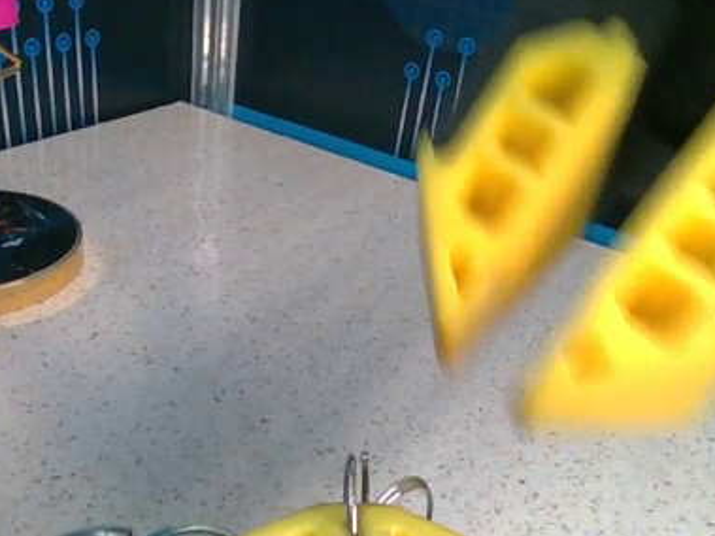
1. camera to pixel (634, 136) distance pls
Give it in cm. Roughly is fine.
~17 cm
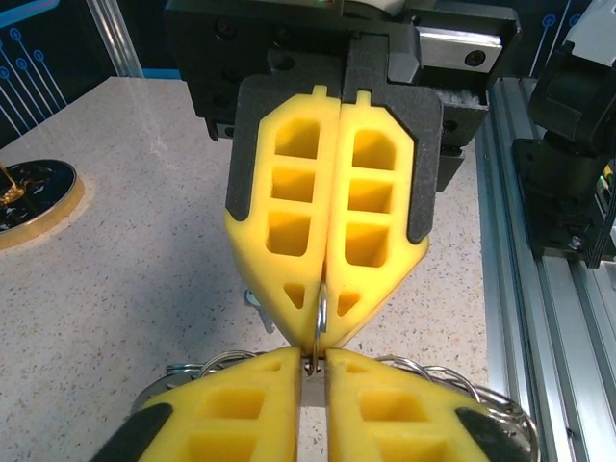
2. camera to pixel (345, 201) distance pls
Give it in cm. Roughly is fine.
~9 cm
